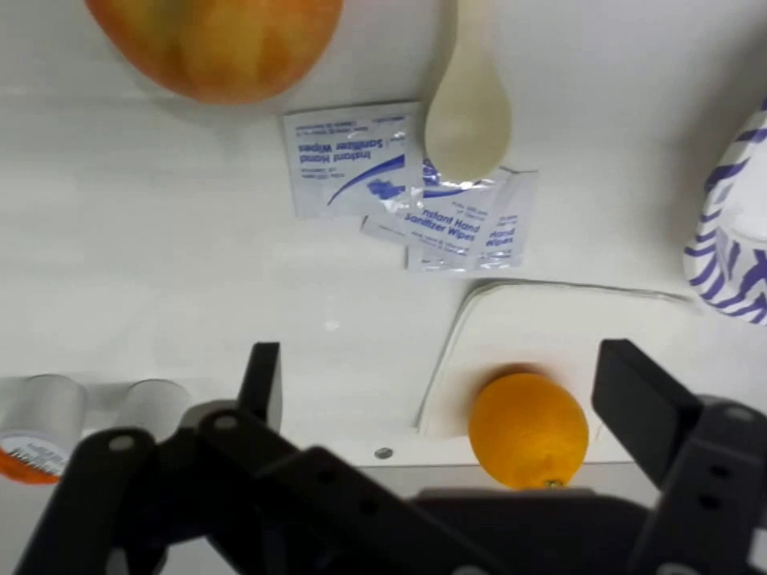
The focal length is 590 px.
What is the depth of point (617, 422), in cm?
14.8
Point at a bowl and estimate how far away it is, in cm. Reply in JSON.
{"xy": [765, 279], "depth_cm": 28.4}
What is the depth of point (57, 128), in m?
0.23
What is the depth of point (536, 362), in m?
0.33
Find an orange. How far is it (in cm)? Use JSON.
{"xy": [527, 431], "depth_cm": 30.4}
